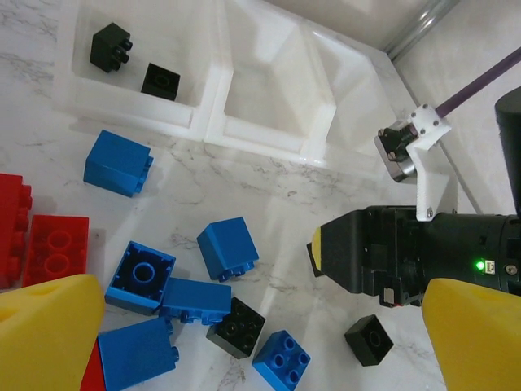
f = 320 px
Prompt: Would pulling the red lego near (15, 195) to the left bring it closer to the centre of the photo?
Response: no

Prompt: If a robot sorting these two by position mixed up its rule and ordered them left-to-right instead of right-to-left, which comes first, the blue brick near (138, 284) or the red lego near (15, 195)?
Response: the red lego

